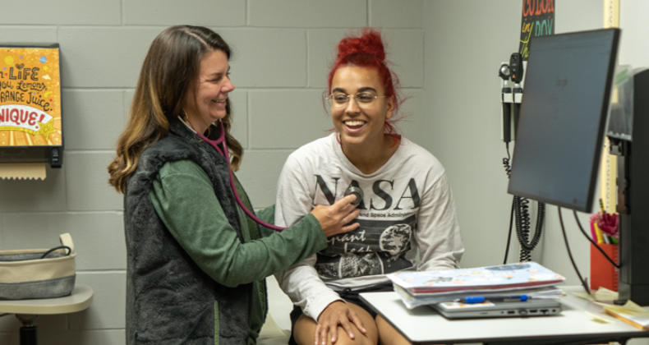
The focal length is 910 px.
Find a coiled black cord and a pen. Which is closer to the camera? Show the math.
Coiled black cord: pixel (523, 219), depth ≈ 248.4 cm
Pen: pixel (492, 299), depth ≈ 171.1 cm
Compare the depths: 171.1 < 248.4
Closer: pen
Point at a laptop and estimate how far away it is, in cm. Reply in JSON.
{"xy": [499, 309], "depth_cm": 168.2}
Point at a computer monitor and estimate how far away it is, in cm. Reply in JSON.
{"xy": [563, 117], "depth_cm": 169.4}
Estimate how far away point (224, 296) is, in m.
2.091
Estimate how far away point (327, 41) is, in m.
3.342
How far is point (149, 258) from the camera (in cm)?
199.4
